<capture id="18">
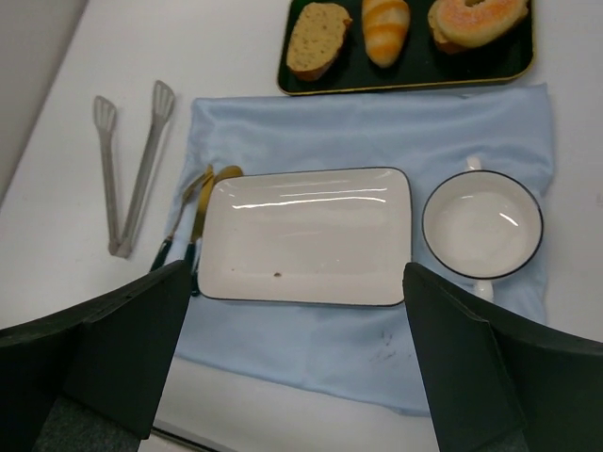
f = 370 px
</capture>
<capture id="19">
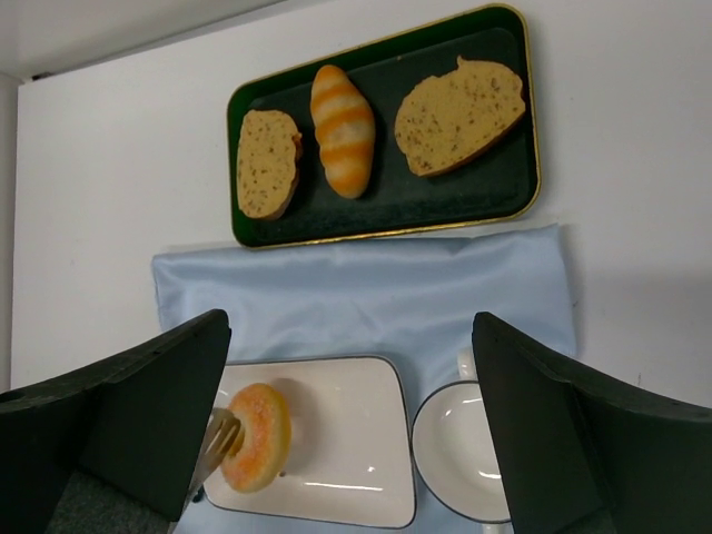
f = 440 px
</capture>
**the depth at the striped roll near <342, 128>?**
Approx. 39.7 centimetres.

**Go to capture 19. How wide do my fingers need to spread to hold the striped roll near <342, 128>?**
Approx. 5.8 centimetres.

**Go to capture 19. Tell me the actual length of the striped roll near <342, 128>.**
Approx. 12.7 centimetres.

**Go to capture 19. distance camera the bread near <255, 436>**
Approx. 39.9 centimetres.

